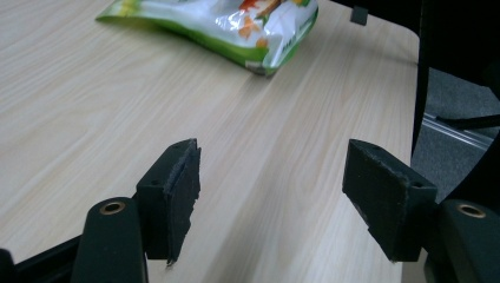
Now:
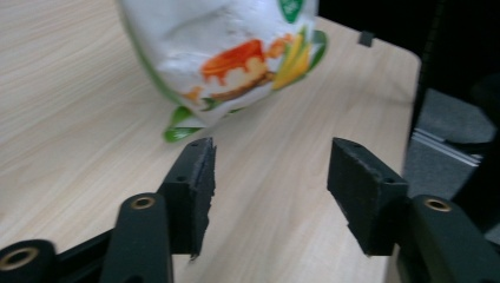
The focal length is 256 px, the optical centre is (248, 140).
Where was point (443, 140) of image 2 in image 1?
[435, 117]
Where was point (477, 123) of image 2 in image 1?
[467, 97]
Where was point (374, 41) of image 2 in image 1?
[368, 18]
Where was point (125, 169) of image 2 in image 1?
[67, 201]
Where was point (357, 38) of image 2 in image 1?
[350, 15]
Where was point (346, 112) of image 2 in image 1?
[342, 105]
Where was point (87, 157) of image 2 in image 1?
[16, 189]
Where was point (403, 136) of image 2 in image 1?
[410, 130]
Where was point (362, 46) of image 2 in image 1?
[356, 24]
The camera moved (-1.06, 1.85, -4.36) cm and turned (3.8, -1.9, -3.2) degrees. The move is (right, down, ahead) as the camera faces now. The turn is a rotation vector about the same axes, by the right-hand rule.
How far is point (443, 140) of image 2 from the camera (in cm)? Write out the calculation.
Match in image 1: (435, 117)
Lens distortion: small
Corrected for the turn = (435, 117) rotated by (-3.8, 1.9, 3.2) degrees = (448, 145)
Parallax in x = 448 - 443 = 5 px, too small to triangulate
Estimated depth ≈ 120.0 cm
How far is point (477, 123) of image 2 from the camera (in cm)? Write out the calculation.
Match in image 1: (467, 97)
Lens distortion: small
Corrected for the turn = (467, 97) rotated by (-3.8, 1.9, 3.2) degrees = (482, 126)
Parallax in x = 482 - 477 = 5 px, too small to triangulate
Estimated depth ≈ 133.0 cm
